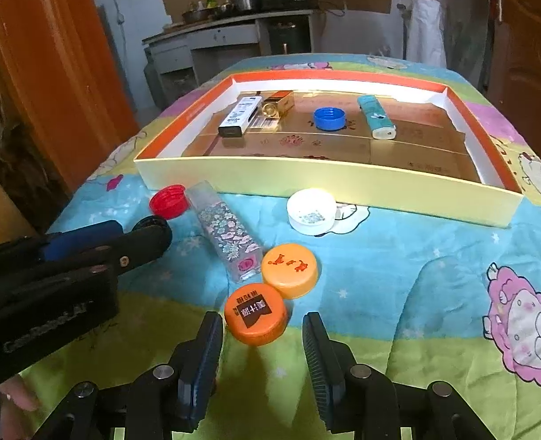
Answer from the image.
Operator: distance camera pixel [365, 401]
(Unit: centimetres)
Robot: About 5.9cm
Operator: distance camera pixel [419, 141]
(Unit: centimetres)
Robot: About 22.4cm
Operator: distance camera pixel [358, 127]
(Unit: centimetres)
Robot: About 24.7cm
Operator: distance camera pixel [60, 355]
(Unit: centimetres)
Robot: About 12.1cm
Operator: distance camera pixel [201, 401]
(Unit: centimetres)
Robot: About 6.6cm
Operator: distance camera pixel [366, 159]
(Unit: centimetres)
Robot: About 21.2cm
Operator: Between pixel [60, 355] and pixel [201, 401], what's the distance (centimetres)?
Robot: About 13.1cm
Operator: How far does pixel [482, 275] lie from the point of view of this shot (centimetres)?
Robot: About 12.5cm
